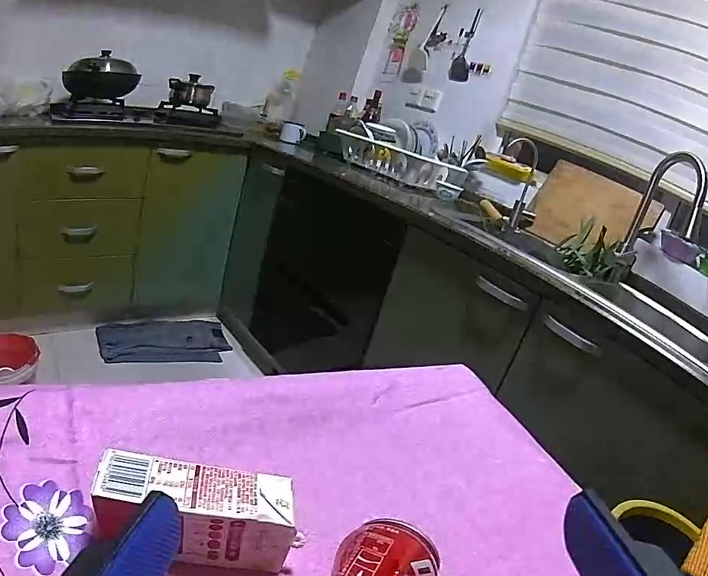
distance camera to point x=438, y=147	1.74 m
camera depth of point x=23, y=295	1.40 m
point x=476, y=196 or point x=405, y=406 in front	Point x=405, y=406
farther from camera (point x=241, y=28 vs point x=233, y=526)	Point x=241, y=28
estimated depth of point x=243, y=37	1.99 m
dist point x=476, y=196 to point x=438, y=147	0.31 m
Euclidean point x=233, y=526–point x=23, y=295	1.65 m
